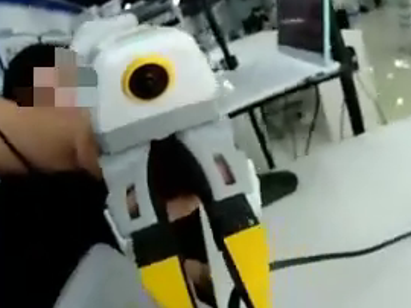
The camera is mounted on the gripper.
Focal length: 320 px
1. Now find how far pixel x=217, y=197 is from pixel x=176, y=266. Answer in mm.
42 millimetres
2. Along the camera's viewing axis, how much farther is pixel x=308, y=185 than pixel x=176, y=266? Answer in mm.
365 millimetres
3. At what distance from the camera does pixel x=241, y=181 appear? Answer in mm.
172 millimetres
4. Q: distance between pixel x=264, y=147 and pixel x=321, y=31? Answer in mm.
1214 millimetres
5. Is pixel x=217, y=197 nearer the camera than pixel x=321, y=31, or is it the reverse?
pixel x=217, y=197
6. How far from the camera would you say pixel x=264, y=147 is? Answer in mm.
1712 millimetres
